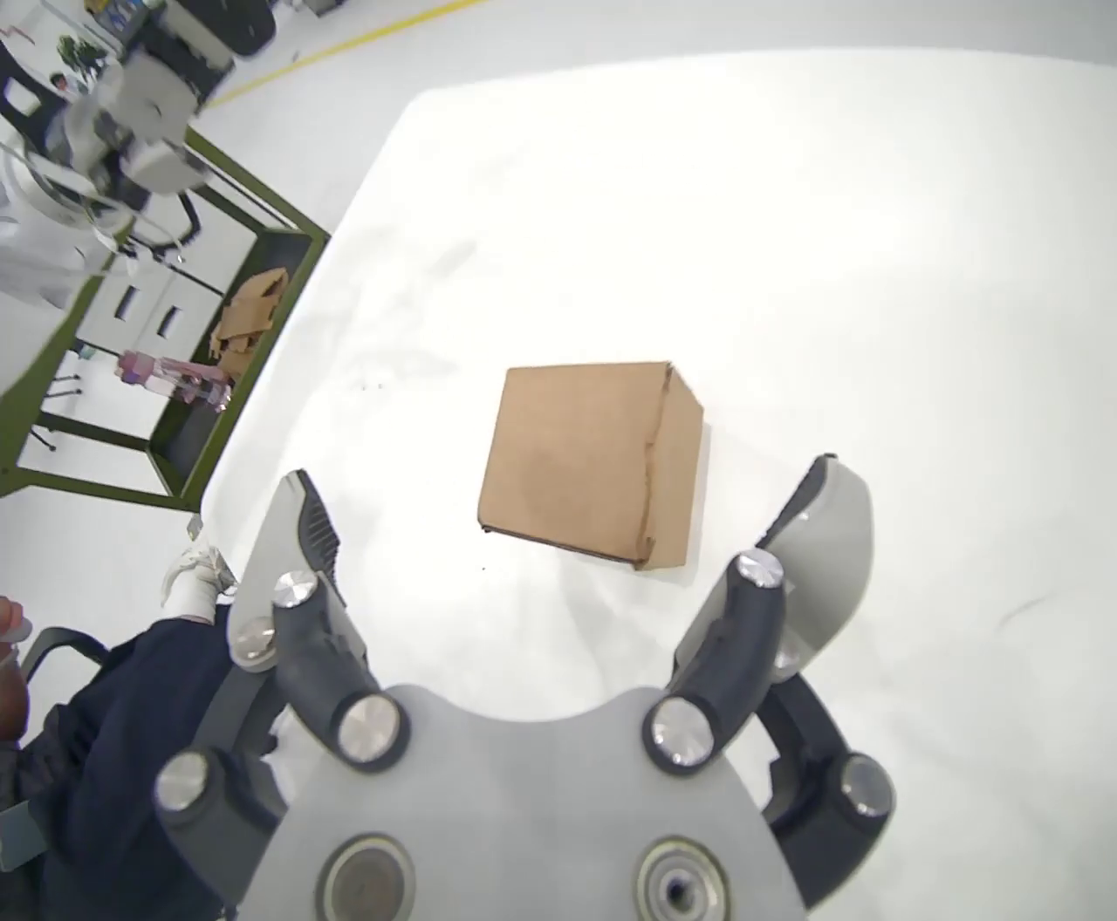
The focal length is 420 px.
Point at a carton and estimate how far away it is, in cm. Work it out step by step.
Location: (574, 453)
Opposite edges: (579, 552), (608, 363)
Size in the image = √((608 - 579)² + (552 - 363)²) = 191 px
Physical size ≈ 8.3 cm
Depth = focal length · physical size / size in the image = 420 · 8.3 / 191 = 18.3 cm
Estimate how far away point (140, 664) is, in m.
0.431
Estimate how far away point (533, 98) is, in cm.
38.8
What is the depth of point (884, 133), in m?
0.222
